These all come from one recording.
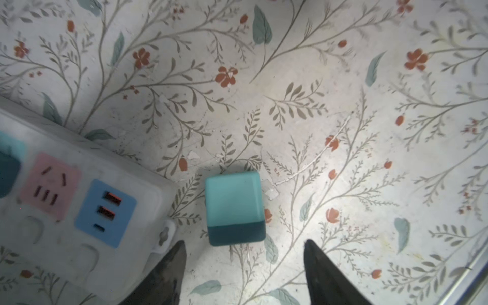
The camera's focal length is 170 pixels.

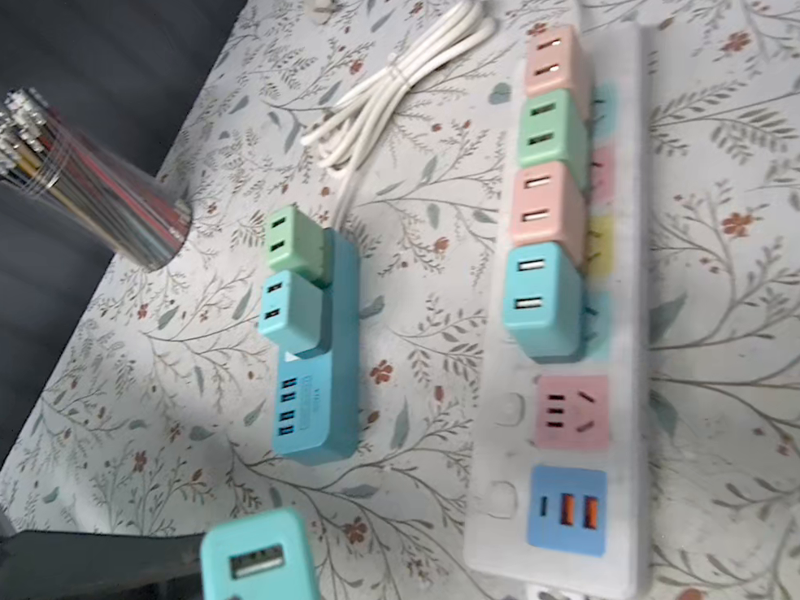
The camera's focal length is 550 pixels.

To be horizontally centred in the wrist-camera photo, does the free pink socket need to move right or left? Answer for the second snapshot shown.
left
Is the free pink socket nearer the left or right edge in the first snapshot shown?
left
